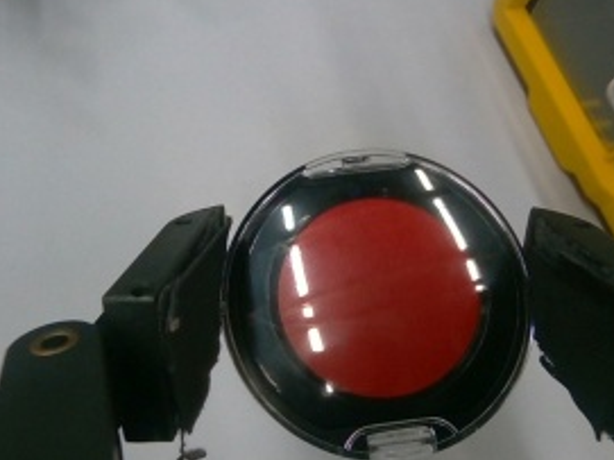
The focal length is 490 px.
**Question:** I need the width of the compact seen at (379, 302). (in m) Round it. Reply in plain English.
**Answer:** I'd put it at 0.05 metres.

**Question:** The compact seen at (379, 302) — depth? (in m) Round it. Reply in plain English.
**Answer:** The depth is 0.08 metres.

